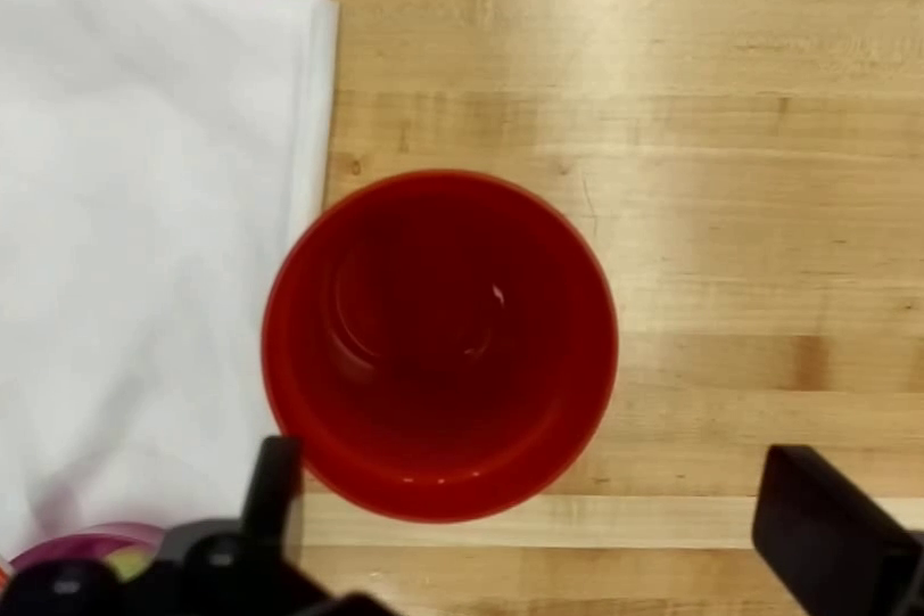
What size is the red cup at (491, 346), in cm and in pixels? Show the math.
Physical size ≈ 9.3 cm
Edges: (262, 346), (617, 346)
Size in the image = 617 − 262 = 355 px
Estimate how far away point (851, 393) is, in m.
0.396
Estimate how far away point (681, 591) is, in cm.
41.4
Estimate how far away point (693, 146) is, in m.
0.371
